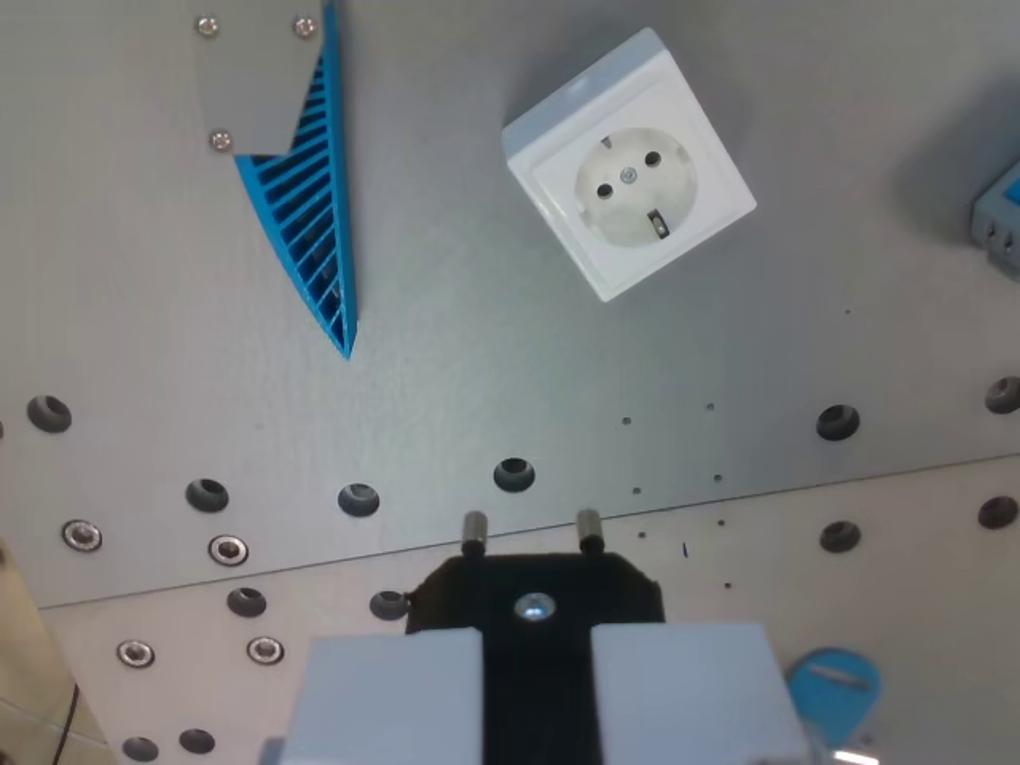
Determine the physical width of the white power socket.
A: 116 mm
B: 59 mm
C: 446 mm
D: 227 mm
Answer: B
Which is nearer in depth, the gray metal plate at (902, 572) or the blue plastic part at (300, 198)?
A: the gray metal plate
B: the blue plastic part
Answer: B
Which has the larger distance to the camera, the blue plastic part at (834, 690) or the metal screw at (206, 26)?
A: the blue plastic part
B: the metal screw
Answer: A
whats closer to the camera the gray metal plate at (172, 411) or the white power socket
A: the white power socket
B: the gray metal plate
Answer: A
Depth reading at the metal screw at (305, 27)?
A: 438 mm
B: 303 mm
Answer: B
